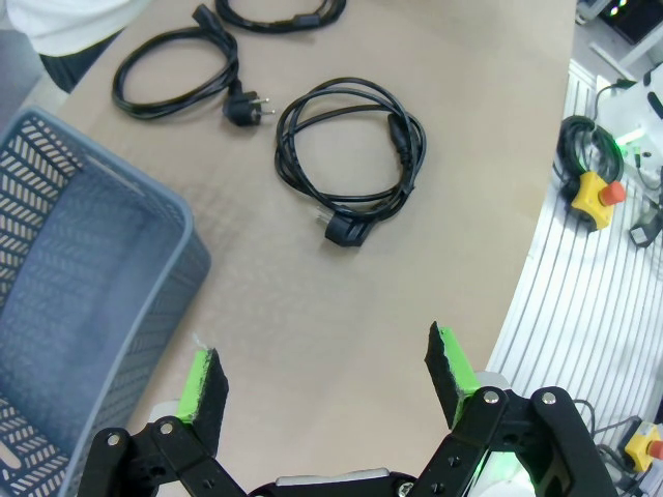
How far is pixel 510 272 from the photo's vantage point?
0.393 meters

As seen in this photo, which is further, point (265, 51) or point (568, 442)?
point (265, 51)

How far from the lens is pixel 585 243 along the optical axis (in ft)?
1.892

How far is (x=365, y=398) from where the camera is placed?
35.1cm

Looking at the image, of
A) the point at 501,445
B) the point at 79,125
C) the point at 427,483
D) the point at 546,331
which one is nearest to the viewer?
the point at 427,483

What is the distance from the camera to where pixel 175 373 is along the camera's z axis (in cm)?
33.5

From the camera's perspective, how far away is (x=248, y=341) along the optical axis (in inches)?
13.74

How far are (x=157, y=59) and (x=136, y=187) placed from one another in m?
0.232

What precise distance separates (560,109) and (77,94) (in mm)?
668

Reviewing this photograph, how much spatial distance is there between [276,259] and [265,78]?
215 millimetres

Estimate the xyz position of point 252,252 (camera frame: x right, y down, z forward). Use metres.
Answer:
(-0.079, -0.002, 0.365)

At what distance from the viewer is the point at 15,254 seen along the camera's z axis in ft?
1.008

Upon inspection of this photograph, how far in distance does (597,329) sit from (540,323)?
0.466ft

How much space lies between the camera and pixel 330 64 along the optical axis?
41.5cm

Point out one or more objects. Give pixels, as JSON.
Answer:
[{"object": "coiled black power cord", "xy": [347, 231]}]

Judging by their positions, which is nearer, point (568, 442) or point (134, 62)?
point (568, 442)

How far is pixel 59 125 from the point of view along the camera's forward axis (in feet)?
0.783

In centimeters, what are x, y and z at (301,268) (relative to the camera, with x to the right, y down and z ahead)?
(-3.0, 1.4, 36.8)
